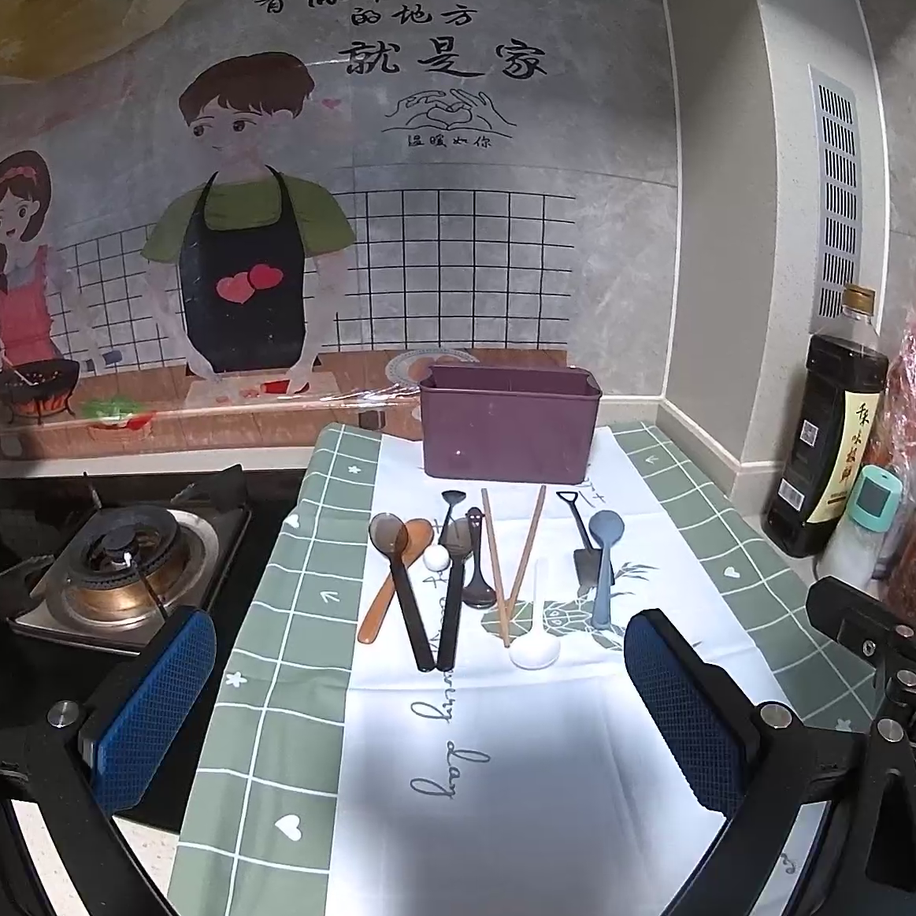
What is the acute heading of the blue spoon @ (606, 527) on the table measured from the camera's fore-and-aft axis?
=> Around 11 deg
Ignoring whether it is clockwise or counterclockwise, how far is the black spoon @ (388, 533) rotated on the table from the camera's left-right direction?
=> Around 69 deg
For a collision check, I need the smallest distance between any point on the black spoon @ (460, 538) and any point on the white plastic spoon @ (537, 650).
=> Around 3.7 centimeters
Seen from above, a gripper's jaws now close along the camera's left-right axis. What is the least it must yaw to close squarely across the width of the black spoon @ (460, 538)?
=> Around 5 deg
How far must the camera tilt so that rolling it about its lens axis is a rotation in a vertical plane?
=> Around 27 deg
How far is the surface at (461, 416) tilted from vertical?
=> Around 4 deg
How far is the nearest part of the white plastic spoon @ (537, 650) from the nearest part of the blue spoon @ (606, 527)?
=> Around 3.1 centimeters
